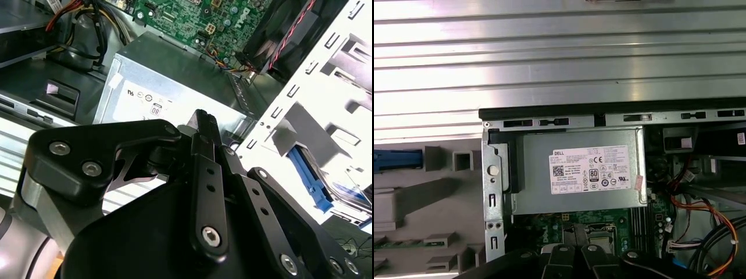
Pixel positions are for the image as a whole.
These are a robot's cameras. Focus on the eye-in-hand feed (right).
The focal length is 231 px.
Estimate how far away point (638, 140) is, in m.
0.224
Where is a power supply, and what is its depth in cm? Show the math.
Location: (577, 171)
Opposite edges: (523, 173), (644, 166)
Span in pixels = √((644 − 523)² + (173 − 166)²) = 121 px
Actual span ≈ 11.8 cm
Distance from the camera = focal length × actual span / span in pixels = 231 × 11.8 / 121 = 22.5 cm
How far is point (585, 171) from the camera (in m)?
0.222
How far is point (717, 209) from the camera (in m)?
0.329
